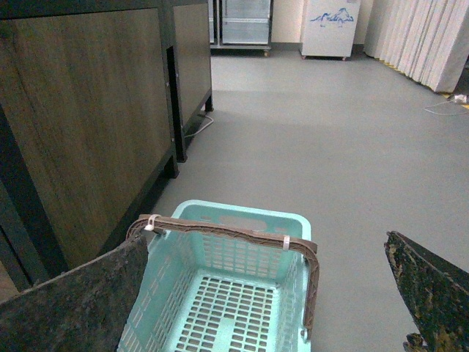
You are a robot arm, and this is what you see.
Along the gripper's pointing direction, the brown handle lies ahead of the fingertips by 21 cm.
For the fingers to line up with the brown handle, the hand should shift 8 cm to the right.
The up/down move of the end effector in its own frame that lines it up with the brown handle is 20 cm down.
